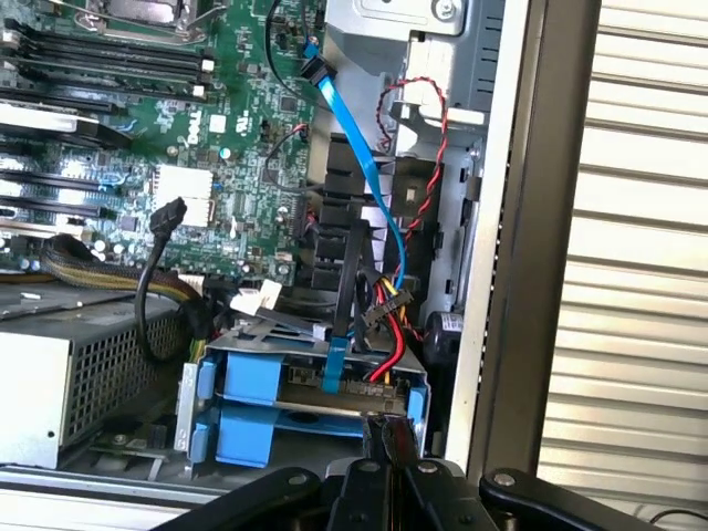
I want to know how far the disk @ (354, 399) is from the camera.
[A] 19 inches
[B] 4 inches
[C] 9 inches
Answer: C
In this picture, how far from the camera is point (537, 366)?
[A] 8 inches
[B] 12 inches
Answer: A
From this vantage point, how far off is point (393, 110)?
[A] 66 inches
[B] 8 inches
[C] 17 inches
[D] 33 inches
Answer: B
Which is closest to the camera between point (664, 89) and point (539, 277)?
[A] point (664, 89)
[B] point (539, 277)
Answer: B
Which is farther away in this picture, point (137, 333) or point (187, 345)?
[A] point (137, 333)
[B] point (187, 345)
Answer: B
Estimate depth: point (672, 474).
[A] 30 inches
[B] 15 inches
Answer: B
